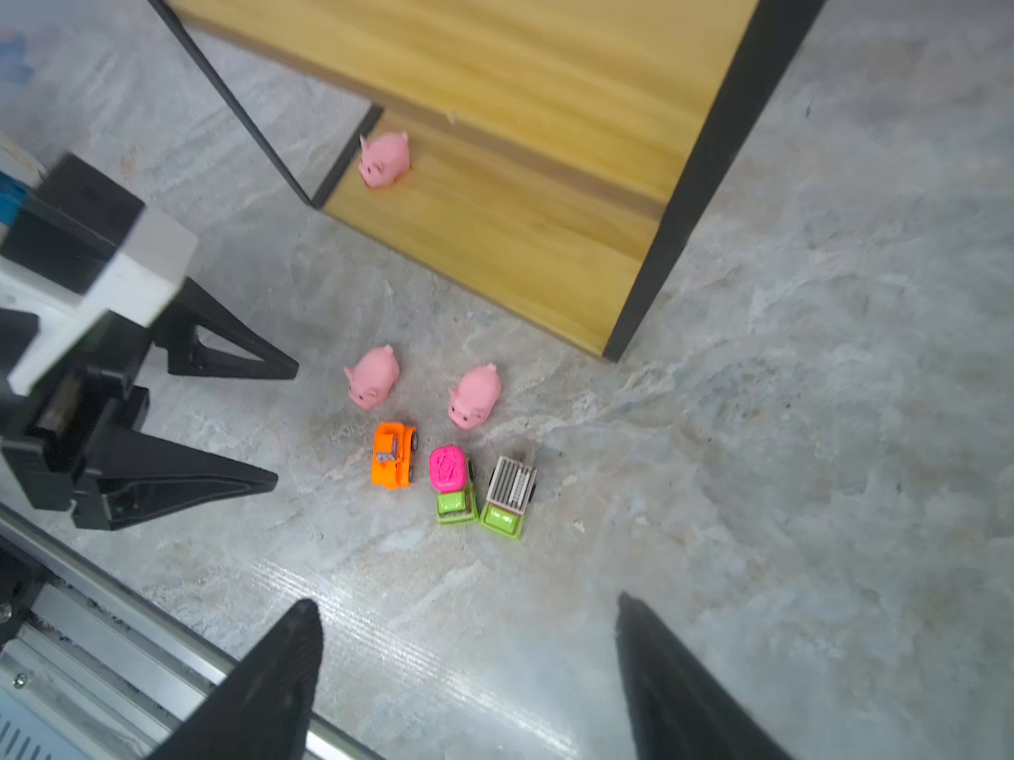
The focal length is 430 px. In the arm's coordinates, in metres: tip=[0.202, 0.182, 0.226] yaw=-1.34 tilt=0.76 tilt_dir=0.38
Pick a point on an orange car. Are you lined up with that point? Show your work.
Orange car: pixel (393, 436)
Where the gripper would land if lowered vertically: (509, 546)
Gap right in the picture ~ -0.078 m
Gap up in the picture ~ 0.071 m
Picture right, in the arm's axes = (cos(yaw), sin(yaw)) = (cos(-1.34), sin(-1.34)) = (0.229, -0.973)
Picture up, in the arm's axes = (-sin(yaw), cos(yaw)) = (0.973, 0.229)
Move = gap right * picture right + gap up * picture up = -0.078 * (0.229, -0.973) + 0.071 * (0.973, 0.229) = (0.051, 0.092) m
Goal = tip + move = (0.202, 0.182) + (0.051, 0.092) = (0.253, 0.274) m
Distance to move = sqrt(0.051**2 + 0.092**2) = 0.105 m
Lined up (within 0.02 m)? 0.105 >= 0.02, so no
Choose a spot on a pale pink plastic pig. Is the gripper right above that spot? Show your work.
Pale pink plastic pig: pixel (478, 391)
Where the gripper would land if lowered vertically: (509, 546)
Gap right in the picture ~ -0.019 m
Gap up in the picture ~ 0.101 m
Picture right, in the arm's axes = (cos(yaw), sin(yaw)) = (cos(-1.34), sin(-1.34)) = (0.229, -0.973)
Picture up, in the arm's axes = (-sin(yaw), cos(yaw)) = (0.973, 0.229)
Move = gap right * picture right + gap up * picture up = -0.019 * (0.229, -0.973) + 0.101 * (0.973, 0.229) = (0.094, 0.042) m
Goal = tip + move = (0.202, 0.182) + (0.094, 0.042) = (0.296, 0.224) m
Distance to move = sqrt(0.094**2 + 0.042**2) = 0.103 m
Lined up (within 0.02 m)? 0.103 >= 0.02, so no
